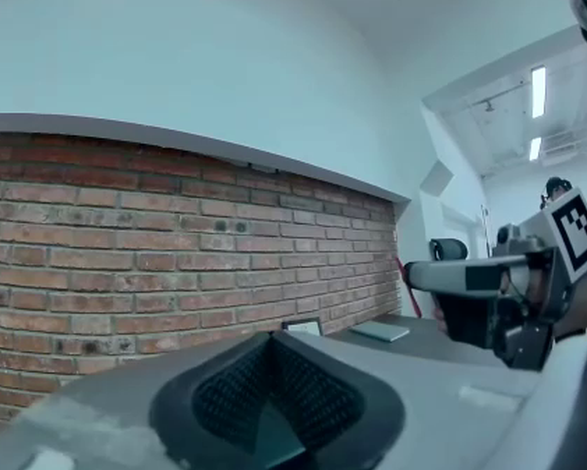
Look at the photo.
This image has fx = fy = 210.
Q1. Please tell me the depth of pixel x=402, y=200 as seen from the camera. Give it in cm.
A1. 121.3 centimeters or so.

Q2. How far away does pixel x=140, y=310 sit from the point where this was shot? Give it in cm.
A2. Estimated at 45.8 centimeters.

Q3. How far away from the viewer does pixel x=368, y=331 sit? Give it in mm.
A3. About 823 millimeters from the camera.

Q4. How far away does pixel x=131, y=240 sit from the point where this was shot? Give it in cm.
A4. Maybe 46.5 centimeters.

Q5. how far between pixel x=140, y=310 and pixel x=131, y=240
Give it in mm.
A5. About 192 millimeters, straight-line.

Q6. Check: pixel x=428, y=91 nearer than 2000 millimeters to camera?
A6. yes

